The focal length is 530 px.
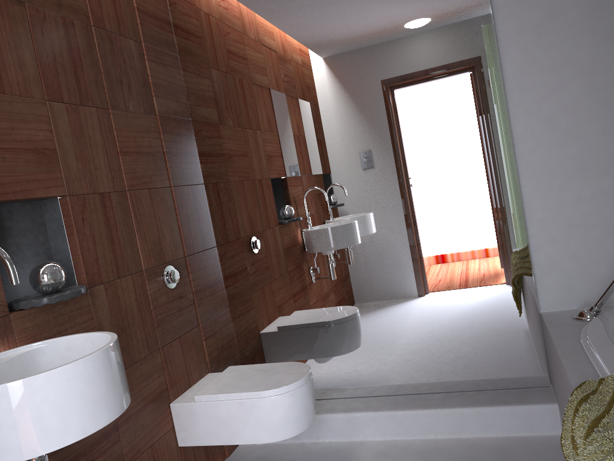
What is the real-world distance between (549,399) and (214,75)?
2065 mm

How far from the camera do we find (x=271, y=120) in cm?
250

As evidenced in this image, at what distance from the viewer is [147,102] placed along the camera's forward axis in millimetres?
2290

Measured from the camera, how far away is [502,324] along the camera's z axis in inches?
90.6

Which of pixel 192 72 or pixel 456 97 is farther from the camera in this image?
pixel 192 72

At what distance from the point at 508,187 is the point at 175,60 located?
1.64m

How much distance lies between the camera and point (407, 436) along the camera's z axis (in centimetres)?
232

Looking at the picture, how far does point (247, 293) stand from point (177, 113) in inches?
36.6

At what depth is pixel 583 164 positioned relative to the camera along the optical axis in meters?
2.15

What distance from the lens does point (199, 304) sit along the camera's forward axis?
7.95 ft

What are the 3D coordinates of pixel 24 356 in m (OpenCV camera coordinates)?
(-0.75, 0.34, 1.42)

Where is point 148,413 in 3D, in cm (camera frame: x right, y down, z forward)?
(-59, 69, 199)

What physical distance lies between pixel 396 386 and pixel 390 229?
73 cm

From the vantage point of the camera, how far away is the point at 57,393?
1126mm

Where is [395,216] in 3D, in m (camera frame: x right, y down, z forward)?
(0.40, -0.06, 2.38)

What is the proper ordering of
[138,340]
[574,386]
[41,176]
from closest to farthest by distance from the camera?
[574,386] → [41,176] → [138,340]

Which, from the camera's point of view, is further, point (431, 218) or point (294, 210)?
point (294, 210)

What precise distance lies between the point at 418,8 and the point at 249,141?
3.13 ft

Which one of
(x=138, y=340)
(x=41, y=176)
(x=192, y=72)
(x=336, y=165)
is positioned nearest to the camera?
(x=41, y=176)

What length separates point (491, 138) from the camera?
222cm

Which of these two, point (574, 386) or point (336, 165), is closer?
point (574, 386)

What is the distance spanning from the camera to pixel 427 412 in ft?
7.49

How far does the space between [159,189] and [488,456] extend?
5.62ft
